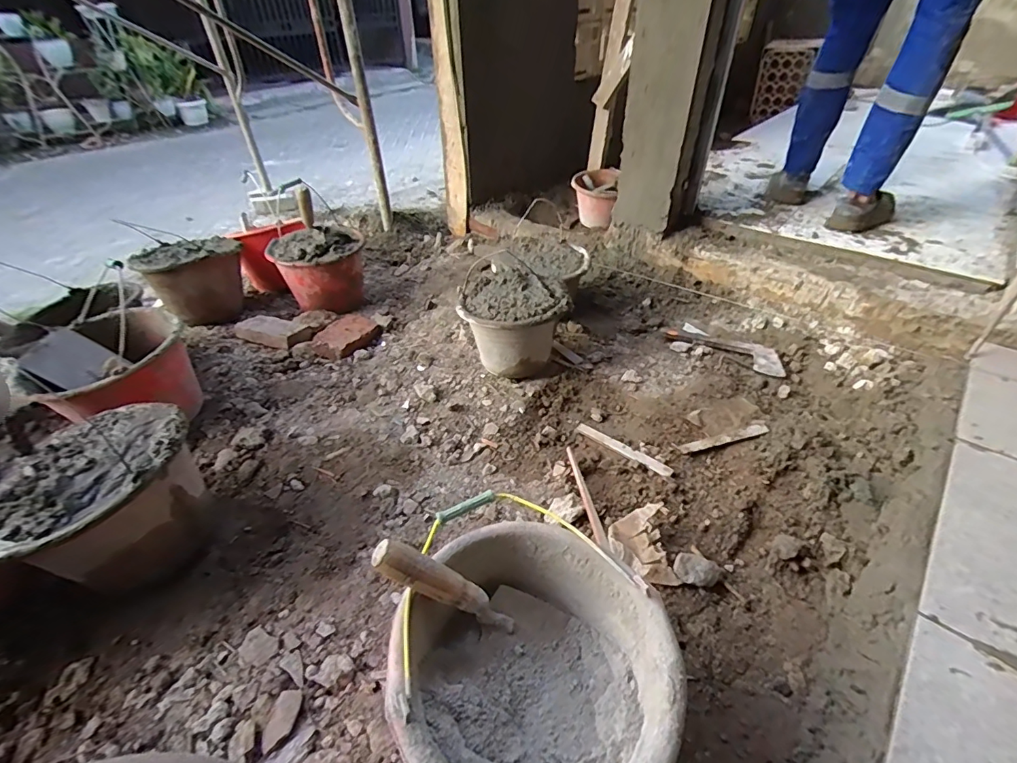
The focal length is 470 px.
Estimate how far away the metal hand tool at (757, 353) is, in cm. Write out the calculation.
Opposite edges: (666, 329), (786, 375)
True size across the line of sight ≈ 31.9 cm
Size in pixels = √((786 − 666)² + (375 − 329)²) = 129 px
Distance = focal length × true size / size in pixels = 470 × 31.9 / 129 = 116.2 cm
